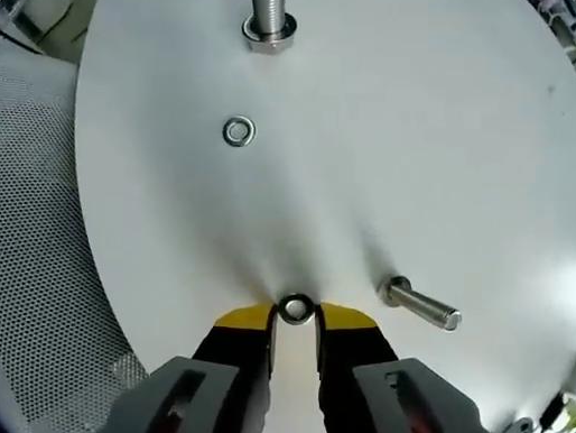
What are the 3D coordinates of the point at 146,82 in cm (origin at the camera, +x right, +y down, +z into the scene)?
(-10.4, -9.6, 13.0)

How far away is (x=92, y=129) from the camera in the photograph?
0.127 meters

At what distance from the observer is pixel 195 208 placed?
125mm

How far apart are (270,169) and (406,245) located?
9.0 cm

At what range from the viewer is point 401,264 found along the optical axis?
0.126 meters

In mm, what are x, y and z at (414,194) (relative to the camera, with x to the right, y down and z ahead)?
(76, -12, 129)

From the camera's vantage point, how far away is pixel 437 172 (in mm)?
130

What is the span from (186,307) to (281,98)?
0.137 meters

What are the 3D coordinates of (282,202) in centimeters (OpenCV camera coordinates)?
(-0.3, -0.7, 12.7)

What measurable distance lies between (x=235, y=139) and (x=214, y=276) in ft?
0.255

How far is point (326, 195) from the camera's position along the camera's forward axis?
127mm

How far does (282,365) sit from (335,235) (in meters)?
0.084

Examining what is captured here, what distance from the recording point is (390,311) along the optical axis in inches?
4.91

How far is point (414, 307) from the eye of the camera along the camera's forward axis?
0.090 m

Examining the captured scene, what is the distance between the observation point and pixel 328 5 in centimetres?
13.6

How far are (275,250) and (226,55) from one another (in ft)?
0.436

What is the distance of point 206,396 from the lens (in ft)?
0.153

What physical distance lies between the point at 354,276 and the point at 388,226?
34mm
